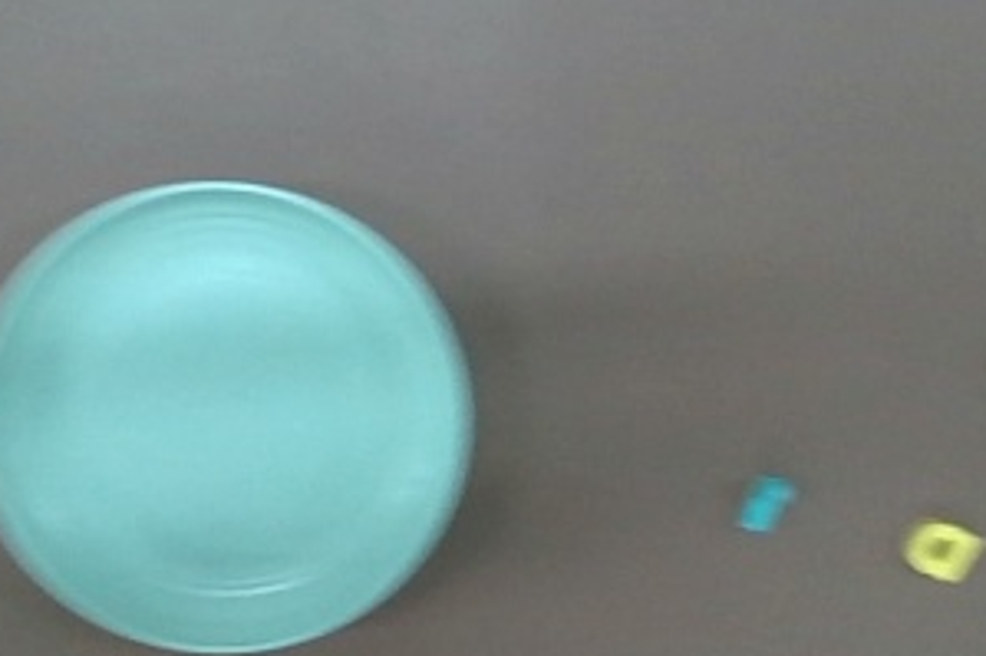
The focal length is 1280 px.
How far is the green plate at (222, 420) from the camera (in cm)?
53.5
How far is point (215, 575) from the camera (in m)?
0.553
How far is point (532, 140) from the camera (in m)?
0.526
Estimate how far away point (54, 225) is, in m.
0.524
